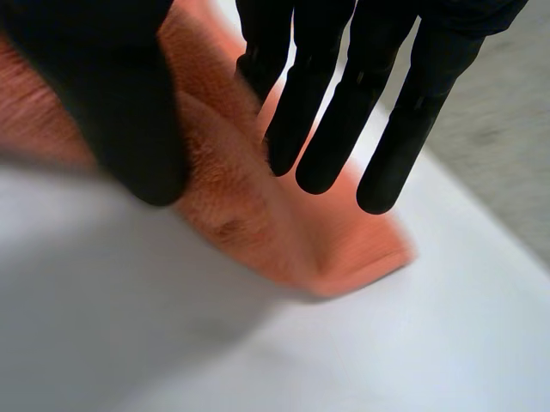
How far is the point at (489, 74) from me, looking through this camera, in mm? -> about 474mm
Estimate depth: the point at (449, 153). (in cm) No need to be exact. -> about 52cm
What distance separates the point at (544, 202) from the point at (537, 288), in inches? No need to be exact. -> about 6in
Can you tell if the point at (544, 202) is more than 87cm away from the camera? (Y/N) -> N
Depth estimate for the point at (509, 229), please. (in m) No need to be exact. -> about 0.49m
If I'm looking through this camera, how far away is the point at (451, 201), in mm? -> about 409mm
